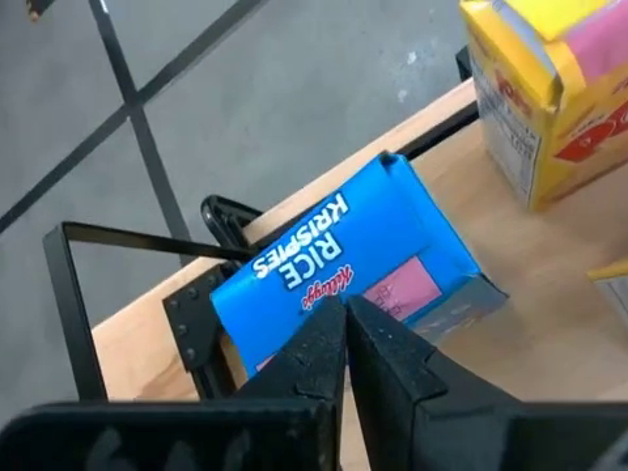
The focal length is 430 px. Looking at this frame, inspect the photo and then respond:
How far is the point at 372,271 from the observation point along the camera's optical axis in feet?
0.465

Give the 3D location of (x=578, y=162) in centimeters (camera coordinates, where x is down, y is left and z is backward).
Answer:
(-2.6, -9.5, -15.2)

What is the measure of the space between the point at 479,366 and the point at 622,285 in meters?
0.079

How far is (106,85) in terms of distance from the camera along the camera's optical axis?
1.711 metres

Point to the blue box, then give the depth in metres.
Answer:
[343, 267], 0.145 metres

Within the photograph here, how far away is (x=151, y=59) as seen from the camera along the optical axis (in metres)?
1.614

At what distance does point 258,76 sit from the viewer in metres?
1.380

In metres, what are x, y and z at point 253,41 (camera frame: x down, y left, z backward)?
(-0.645, 0.203, -1.405)

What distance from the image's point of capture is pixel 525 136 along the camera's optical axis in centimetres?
12.7

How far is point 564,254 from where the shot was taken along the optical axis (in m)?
0.196

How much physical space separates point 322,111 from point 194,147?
19.17 inches

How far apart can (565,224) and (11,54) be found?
2631 mm

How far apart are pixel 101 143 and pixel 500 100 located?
72.23 inches

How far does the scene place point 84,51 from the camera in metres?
1.806

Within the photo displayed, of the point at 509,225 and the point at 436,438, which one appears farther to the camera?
the point at 509,225

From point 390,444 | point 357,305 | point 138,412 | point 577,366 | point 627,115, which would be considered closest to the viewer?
point 138,412

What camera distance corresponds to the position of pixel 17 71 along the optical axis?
6.640ft

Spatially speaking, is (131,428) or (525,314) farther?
(525,314)
